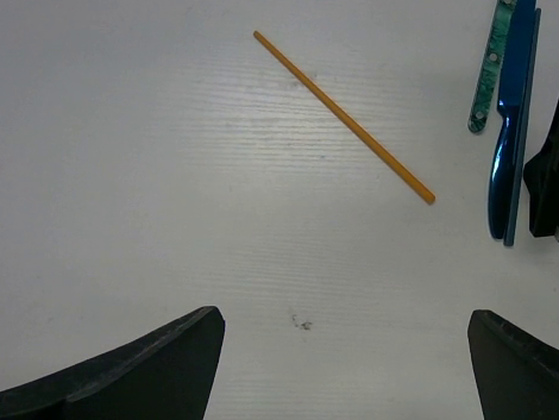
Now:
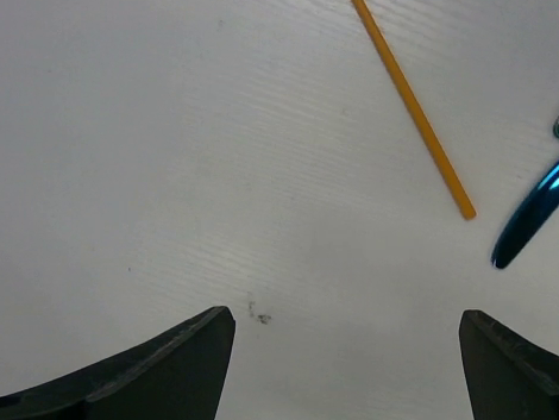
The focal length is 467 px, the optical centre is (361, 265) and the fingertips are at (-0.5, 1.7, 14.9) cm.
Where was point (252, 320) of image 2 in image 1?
[297, 329]
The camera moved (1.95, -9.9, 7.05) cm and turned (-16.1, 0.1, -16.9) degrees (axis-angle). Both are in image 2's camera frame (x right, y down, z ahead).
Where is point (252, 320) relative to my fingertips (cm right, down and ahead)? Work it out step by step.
Same point in image 1: (297, 329)
Lens distortion: small
With the camera's turn undone = (297, 329) rotated by (16.1, -0.1, 16.9) degrees = (299, 177)
Parallax in y = 177 − 320 = -143 px
Pixels from centre = 177 − 265 = -88 px
Depth = (focal length × move down − pixels from centre × move ahead) ÷ parallax = (467 × (-9.9) − (-88) × 7.05) ÷ (-143) = (-4623.3 − (-620.4)) ÷ (-143) = -4002.9 ÷ (-143) = 28.0 cm
Right of the camera = (x − centre x) × depth ÷ focal length = (252 − 361) × 28.0 ÷ 467 = -6.5 cm
Down from the camera = (y − centre y) × depth ÷ focal length = (320 − 265) × 28.0 ÷ 467 = 3.3 cm
Offset = (right, down, depth) − fingertips = (-6.5, 3.3, 28.0) − (-0.5, 1.7, 14.9) = (-6.0, 1.6, 13.1) cm
If I closed now, would that point be between the fingertips? no
